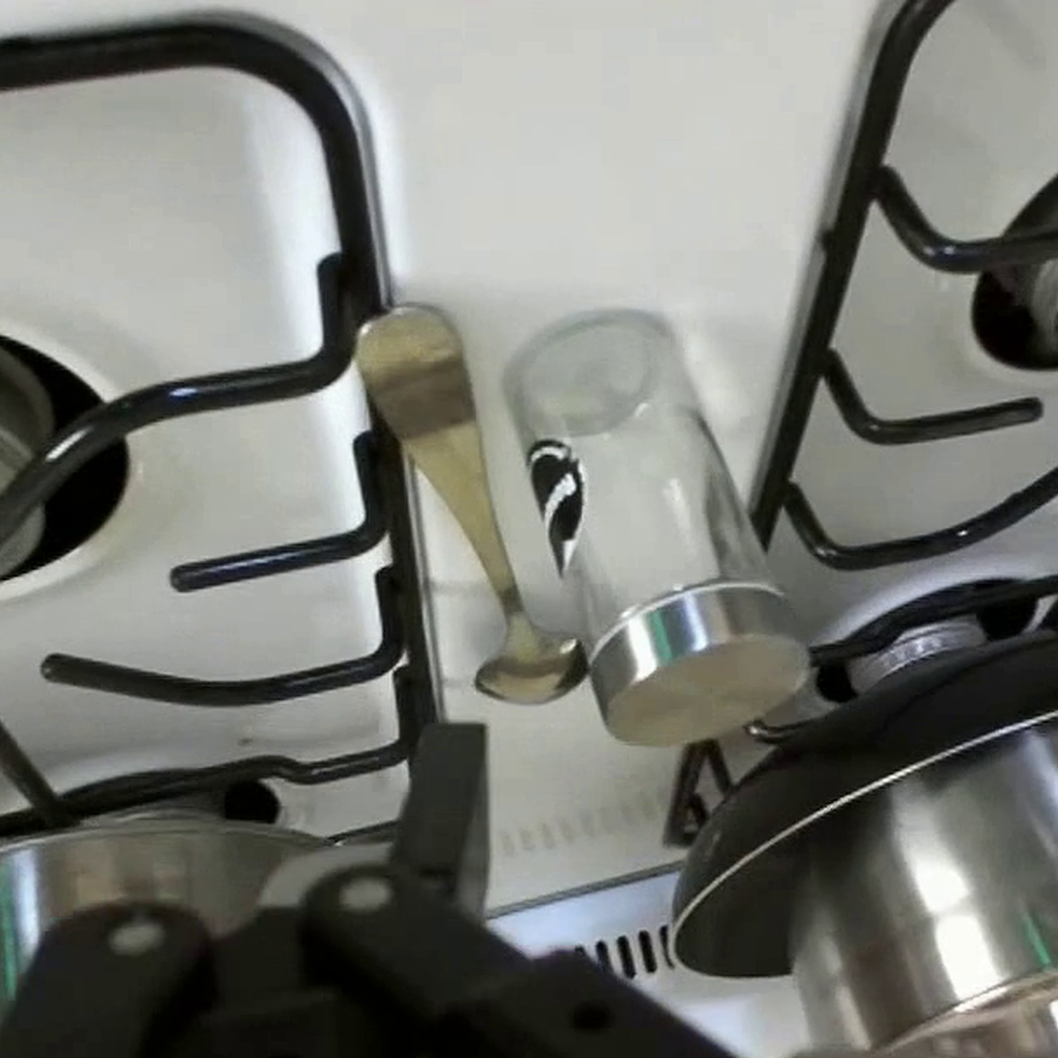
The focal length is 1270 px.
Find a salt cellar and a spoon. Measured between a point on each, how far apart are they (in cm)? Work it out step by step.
Salt cellar: pixel (661, 522), depth ~ 27.6 cm
Spoon: pixel (462, 469), depth ~ 31.7 cm
Offset across the image ~ 5.0 cm
Depth offset = 31.7 - 27.6 = 4.1 cm
Total distance = sqrt(offset across the image**2 + depth offset**2) = sqrt(5.0**2 + 4.1**2) = 6.5 cm
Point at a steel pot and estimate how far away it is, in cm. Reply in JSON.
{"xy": [938, 871], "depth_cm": 38.2}
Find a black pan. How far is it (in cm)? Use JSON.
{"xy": [972, 706], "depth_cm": 40.6}
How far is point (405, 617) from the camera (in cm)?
37.3
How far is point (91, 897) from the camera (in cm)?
36.6
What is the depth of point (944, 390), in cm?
37.8
